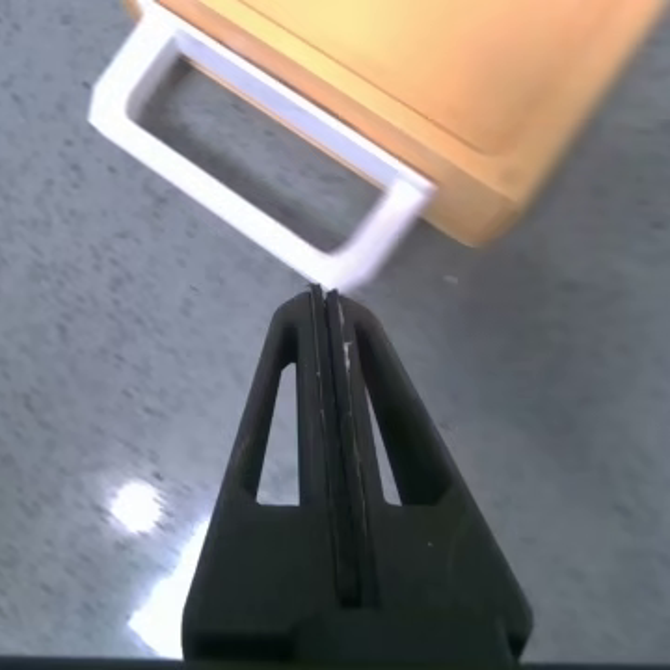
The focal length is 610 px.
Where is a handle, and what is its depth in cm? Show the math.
Pixel: (164, 40)
Edge pixels: (113, 60), (394, 247)
Size in pixels = √((394 − 113)² + (247 − 60)²) = 338 px
True size ≈ 14.7 cm
Depth = focal length × true size ÷ size in pixels = 610 × 14.7 ÷ 338 = 26.5 cm
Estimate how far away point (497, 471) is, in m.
0.27
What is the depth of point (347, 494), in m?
0.08
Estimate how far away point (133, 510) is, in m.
0.29
